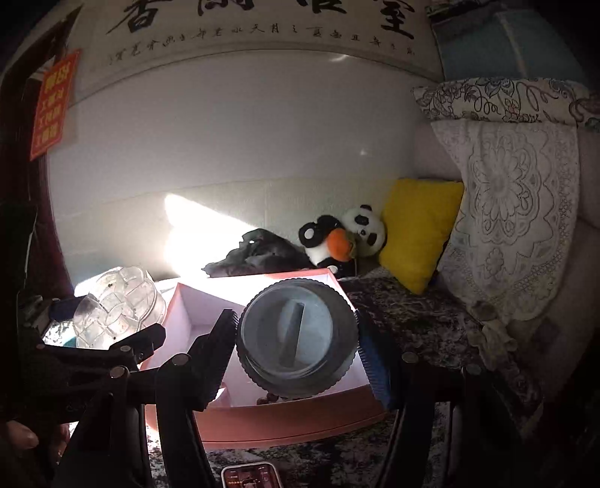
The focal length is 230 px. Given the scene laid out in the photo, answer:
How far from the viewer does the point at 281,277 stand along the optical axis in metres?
0.470

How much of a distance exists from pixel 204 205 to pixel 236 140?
0.251 m

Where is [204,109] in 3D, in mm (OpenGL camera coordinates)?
(-307, 495, -631)

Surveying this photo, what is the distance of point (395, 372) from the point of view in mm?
68

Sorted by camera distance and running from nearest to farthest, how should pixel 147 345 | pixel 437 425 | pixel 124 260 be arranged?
1. pixel 147 345
2. pixel 437 425
3. pixel 124 260

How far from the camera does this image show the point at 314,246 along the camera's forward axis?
2.366 ft

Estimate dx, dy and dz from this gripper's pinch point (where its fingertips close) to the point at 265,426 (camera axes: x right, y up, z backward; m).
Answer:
(-0.035, -0.163, -0.082)

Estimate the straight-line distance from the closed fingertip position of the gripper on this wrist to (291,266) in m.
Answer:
0.635

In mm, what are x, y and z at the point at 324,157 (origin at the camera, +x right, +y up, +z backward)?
(107, 345, -763)

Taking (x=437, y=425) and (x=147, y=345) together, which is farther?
(x=437, y=425)

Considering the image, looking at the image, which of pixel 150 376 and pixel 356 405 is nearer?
pixel 150 376

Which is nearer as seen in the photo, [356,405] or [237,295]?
[356,405]

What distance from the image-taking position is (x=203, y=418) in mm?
191

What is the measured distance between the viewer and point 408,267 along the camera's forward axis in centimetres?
62.0

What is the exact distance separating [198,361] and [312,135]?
0.805 m

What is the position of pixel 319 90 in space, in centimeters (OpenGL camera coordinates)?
(9.0, 58.6, -67.2)

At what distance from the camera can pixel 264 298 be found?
117mm

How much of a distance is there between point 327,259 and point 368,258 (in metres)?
0.177

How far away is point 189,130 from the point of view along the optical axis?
64.7 cm

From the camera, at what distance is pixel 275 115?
26.93 inches

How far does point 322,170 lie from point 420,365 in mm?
789

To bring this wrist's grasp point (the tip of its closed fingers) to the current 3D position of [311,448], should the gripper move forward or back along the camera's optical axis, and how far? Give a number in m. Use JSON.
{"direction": "forward", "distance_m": 0.104}

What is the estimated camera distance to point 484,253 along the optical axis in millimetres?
456

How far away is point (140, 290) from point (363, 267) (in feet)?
2.219

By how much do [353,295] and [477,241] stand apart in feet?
1.276

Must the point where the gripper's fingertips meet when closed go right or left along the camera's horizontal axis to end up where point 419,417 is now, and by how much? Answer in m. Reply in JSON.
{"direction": "right", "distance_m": 0.034}

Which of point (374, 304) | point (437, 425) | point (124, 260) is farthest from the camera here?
point (124, 260)
